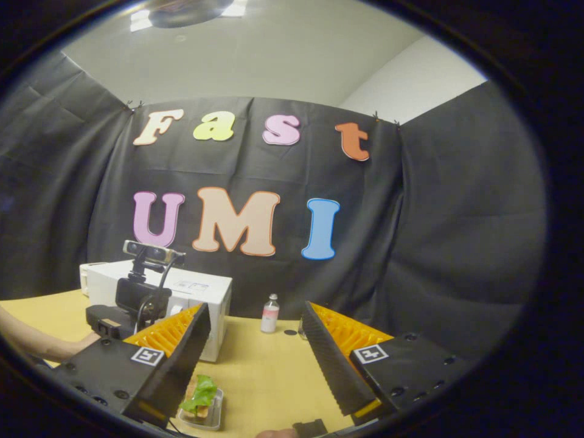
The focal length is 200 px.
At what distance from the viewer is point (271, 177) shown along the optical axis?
0.837 metres

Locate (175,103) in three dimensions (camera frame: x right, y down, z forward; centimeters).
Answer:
(-69.8, -86.7, 86.7)

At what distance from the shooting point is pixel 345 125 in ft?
3.221

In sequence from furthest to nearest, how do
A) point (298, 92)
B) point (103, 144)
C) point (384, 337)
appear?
point (298, 92) > point (103, 144) > point (384, 337)

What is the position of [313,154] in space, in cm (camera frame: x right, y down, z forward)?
(11.4, -35.2, 90.0)

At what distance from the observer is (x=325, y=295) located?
0.786 m

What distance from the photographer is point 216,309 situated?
1.223ft

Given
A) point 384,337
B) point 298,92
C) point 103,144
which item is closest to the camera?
point 384,337

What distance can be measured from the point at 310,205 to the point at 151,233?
2.374 ft

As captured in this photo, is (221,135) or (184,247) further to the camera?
(221,135)

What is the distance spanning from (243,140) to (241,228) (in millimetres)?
498

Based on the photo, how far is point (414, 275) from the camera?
693 mm

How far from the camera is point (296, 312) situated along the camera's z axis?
75.6 centimetres

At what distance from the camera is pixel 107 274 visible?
0.326 m

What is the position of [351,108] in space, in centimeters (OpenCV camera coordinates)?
(72.7, -138.5, 178.4)

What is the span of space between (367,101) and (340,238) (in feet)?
5.526

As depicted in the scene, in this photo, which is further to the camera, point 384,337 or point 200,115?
point 200,115

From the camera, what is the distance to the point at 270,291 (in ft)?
2.445

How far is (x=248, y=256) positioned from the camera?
0.750 metres

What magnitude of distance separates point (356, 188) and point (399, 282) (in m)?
0.539

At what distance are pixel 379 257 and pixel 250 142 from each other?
0.879 meters

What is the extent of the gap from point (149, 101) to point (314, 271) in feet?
5.656

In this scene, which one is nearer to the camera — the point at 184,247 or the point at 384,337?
the point at 384,337
